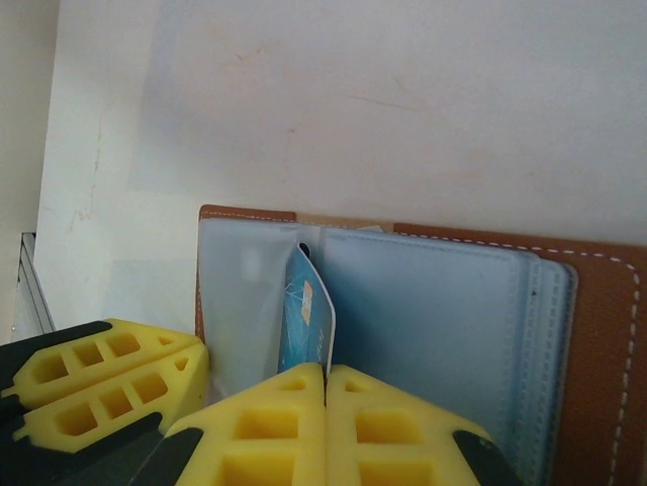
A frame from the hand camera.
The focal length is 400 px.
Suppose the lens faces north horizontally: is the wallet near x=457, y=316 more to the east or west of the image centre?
east
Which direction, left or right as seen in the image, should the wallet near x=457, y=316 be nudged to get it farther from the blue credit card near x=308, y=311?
right
